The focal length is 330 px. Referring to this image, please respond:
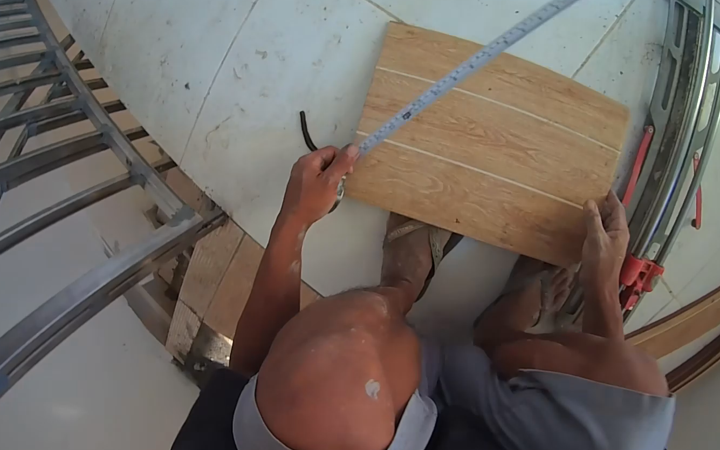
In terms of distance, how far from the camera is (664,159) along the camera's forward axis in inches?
14.02

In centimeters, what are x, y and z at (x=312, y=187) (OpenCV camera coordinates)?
(-6.3, -4.9, 43.8)

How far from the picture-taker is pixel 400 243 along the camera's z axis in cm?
52.5

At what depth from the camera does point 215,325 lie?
35.01 inches

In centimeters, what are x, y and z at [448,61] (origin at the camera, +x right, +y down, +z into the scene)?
(12.6, -23.6, 42.8)

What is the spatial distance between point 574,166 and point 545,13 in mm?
240

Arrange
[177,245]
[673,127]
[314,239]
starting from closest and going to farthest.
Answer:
[673,127] < [177,245] < [314,239]

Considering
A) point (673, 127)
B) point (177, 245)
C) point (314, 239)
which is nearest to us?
point (673, 127)

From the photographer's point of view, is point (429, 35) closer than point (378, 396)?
No

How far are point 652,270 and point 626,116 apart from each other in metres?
0.254

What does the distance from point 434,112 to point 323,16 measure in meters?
0.247

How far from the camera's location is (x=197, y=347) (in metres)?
1.015

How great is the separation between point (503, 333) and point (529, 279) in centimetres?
10.5

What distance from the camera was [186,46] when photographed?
561 millimetres

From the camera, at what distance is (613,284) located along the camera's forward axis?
339mm

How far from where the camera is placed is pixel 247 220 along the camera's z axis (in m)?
0.676

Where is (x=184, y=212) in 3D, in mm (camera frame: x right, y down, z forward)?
(-335, -19, 571)

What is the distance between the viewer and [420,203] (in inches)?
19.07

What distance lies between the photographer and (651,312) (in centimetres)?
49.2

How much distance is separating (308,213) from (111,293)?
34.6 cm

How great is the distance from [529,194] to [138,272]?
632mm

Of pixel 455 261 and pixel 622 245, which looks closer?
pixel 622 245

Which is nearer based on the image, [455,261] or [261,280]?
[261,280]
